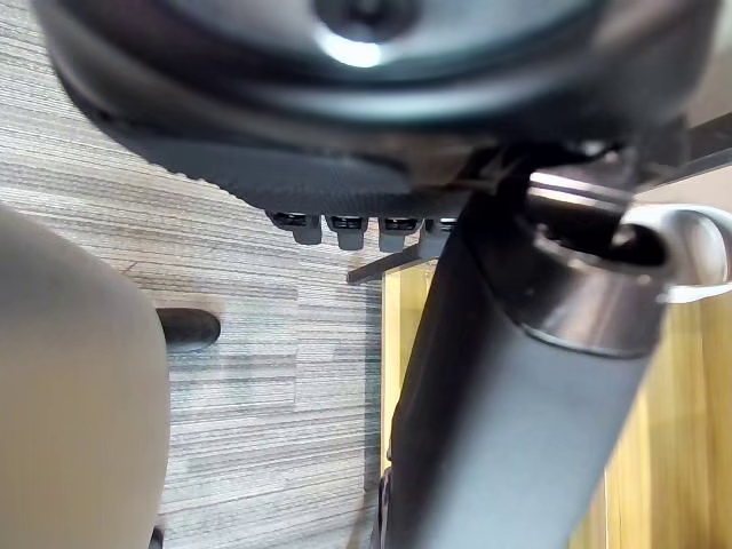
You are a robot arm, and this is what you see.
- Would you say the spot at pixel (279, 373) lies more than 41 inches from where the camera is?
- No.
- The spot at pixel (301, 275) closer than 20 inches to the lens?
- No.
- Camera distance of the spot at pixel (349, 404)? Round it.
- 26 inches.
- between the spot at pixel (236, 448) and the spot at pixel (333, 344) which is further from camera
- The spot at pixel (333, 344).
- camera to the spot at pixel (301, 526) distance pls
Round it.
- 24 inches.
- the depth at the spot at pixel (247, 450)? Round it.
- 22 inches.
